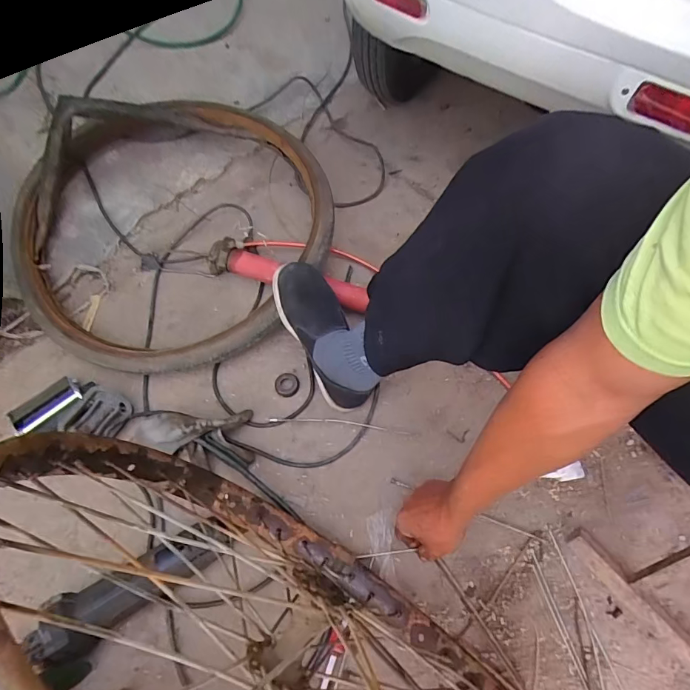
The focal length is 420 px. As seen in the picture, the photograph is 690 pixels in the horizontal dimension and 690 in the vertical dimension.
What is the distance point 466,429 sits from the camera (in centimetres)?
68.3

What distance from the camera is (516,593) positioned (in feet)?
1.922

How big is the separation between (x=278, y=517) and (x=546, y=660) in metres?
0.402

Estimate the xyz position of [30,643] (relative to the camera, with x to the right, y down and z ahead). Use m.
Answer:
(-0.372, 0.354, 0.502)

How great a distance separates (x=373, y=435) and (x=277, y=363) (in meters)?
0.208

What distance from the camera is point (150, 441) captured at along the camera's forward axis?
0.645 meters

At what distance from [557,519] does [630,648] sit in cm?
17.4

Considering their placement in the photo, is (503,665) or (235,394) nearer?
(503,665)

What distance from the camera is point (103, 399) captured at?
67.8 cm

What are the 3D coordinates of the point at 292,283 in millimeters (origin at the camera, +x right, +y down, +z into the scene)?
(-80, -94, 656)

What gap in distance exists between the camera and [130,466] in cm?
46.1

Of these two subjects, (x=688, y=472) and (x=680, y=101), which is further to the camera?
(x=680, y=101)

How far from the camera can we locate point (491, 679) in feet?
1.466

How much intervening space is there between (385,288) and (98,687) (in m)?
0.627

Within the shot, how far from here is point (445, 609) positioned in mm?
578

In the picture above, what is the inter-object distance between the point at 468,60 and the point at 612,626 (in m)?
0.818

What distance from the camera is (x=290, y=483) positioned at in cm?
64.9

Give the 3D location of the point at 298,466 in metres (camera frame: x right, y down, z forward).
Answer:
(-0.072, 0.189, 0.659)

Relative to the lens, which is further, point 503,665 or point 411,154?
point 411,154

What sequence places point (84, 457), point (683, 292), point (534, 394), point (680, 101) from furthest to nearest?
point (680, 101), point (84, 457), point (534, 394), point (683, 292)

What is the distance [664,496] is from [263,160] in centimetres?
95.8

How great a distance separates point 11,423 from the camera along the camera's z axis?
67.2 cm

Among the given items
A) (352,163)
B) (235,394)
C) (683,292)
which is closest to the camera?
(683,292)
